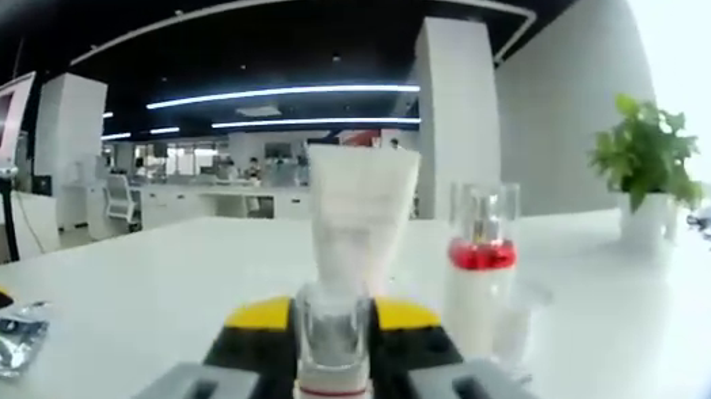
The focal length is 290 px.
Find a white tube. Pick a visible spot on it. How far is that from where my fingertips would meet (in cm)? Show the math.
Where the fingertips would meet: pixel (354, 292), depth: about 12.8 cm
White tube: pixel (364, 186), depth: about 14.7 cm
Forward = object depth - fingertip depth = 14.7 - 12.8 = 1.9 cm
Right of the fingertips: about 0.6 cm
Down from the fingertips: about -5.0 cm
Total distance = sqrt(forward^2 + right^2 + down^2) = sqrt(1.9^2 + 0.6^2 + (-5.0)^2) = 5.4 cm
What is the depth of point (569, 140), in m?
1.951
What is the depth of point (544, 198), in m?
2.369
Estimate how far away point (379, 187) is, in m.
0.146
